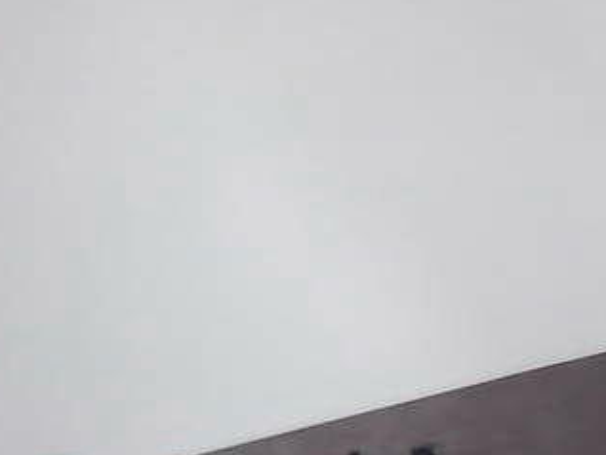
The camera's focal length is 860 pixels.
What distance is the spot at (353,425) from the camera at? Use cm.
Roughly 81.4 centimeters.
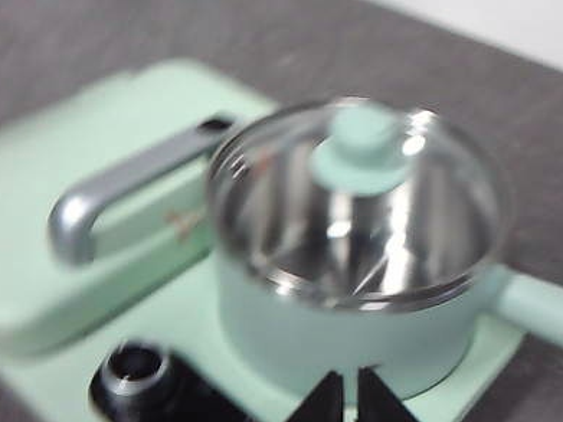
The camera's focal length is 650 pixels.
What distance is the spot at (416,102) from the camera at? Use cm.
Roughly 67.2 centimeters.
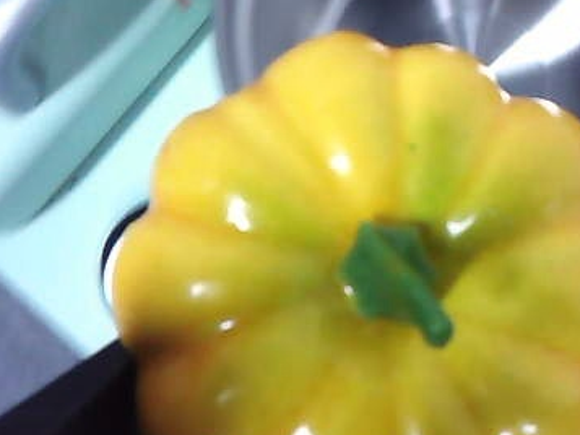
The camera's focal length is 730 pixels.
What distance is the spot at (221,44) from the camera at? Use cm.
Roughly 18.9 centimeters.
